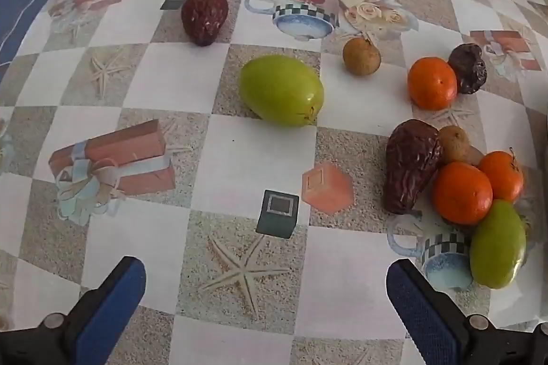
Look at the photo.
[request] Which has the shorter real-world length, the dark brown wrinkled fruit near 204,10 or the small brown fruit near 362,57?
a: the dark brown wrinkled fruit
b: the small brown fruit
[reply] b
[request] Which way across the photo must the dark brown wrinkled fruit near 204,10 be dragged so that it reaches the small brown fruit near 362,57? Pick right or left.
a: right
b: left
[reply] a
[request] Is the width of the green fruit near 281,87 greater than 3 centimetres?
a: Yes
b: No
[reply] a
